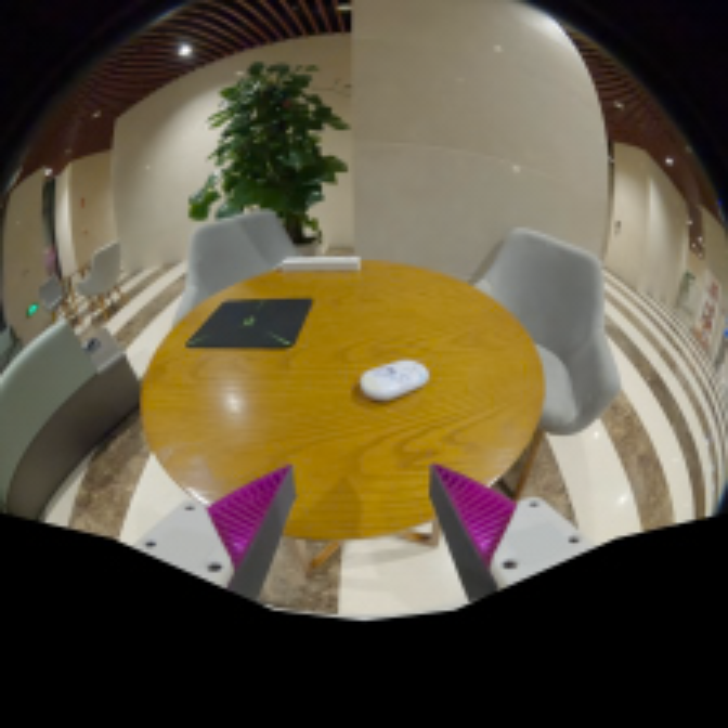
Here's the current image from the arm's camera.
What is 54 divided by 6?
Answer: 9
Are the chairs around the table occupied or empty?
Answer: They are empty.
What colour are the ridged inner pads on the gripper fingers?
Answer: The ridged pads are bright magenta.
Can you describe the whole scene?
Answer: A round wooden table stands on a striped floor, with a flat dark square, a small white rounded object and a long white item on top. Chairs and a tall leafy plant are behind it, and two gripper fingers reach in from the bottom of the view.
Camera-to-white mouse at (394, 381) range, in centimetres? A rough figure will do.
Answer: 40
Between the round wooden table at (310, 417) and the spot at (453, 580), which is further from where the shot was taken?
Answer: spot at (453, 580)
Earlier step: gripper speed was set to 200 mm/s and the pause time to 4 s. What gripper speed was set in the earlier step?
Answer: 200 mm/s
